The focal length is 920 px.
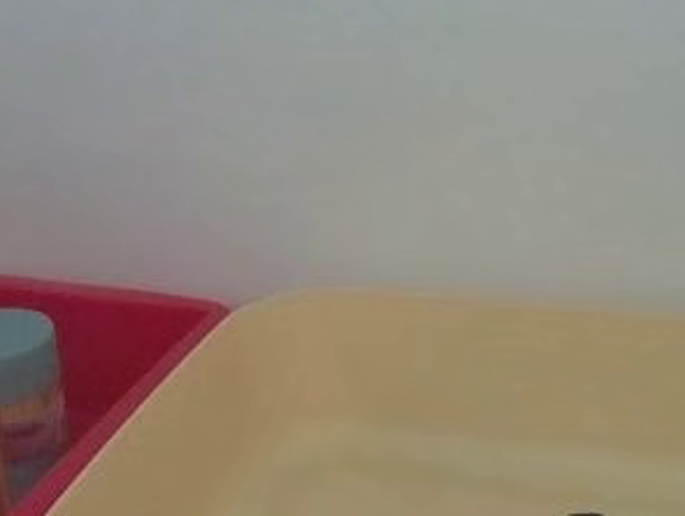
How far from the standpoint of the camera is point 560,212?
397 millimetres

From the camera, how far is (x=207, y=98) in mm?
424

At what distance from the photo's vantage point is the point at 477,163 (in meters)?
0.401

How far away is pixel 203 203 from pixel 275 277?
4.9 centimetres

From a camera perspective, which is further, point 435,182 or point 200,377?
point 435,182

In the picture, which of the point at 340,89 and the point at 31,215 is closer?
the point at 340,89

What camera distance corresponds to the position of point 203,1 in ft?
1.338

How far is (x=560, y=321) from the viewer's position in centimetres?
39.4

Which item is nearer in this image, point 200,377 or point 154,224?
point 200,377

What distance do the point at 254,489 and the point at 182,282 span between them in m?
0.120

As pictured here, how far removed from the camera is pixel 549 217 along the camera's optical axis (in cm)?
39.9

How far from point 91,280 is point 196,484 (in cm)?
16.0

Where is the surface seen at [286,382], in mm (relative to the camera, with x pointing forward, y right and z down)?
(416, -26, 57)

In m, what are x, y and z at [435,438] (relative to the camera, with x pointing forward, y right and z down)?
(0.415, 0.043, 0.083)

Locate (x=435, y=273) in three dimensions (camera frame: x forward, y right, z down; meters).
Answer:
(0.421, 0.042, 0.008)

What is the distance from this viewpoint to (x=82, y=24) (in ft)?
1.394

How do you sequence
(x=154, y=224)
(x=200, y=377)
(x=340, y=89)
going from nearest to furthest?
1. (x=200, y=377)
2. (x=340, y=89)
3. (x=154, y=224)

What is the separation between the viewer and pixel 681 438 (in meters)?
0.392

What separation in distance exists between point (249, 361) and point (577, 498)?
0.154 metres

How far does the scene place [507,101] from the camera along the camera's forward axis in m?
0.389

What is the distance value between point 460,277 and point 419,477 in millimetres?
92

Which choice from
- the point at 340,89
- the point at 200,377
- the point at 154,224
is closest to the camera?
the point at 200,377

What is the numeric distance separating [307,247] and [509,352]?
0.107 meters
